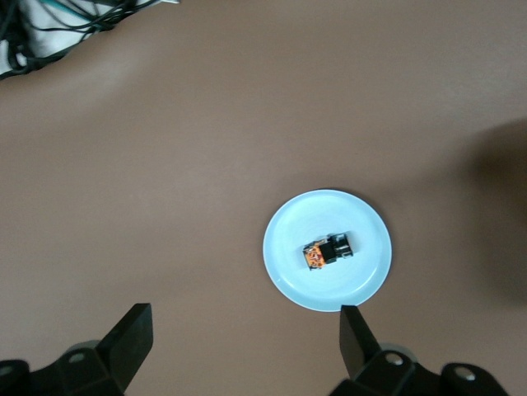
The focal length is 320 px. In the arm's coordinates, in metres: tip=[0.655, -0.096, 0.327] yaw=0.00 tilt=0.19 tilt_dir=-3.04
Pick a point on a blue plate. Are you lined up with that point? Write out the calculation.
Blue plate: pixel (317, 214)
Spot straight below the gripper: (298, 219)
Offset right in the picture ≈ 0.028 m
Offset up in the picture ≈ 0.009 m
Picture right, in the arm's axes = (cos(yaw), sin(yaw)) = (cos(0.00), sin(0.00)) = (1.000, 0.000)
Picture up, in the arm's axes = (-sin(yaw), cos(yaw)) = (0.000, 1.000)
Move = offset right × picture right + offset up × picture up = 0.028 × (1.000, 0.000) + 0.009 × (0.000, 1.000) = (0.028, 0.009) m
New position = tip + move = (0.655, -0.096) + (0.028, 0.009) = (0.683, -0.087) m
Length of the move = √(0.028² + 0.009²) = 0.029 m
Lined up (within 0.02 m)? 0.029 ≥ 0.02, so no
